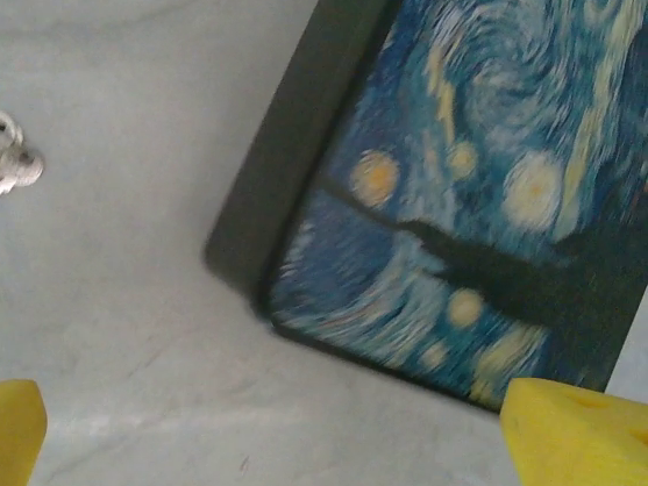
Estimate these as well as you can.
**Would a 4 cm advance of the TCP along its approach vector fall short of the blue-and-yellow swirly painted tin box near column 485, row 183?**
Yep

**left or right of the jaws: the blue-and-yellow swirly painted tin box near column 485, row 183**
right

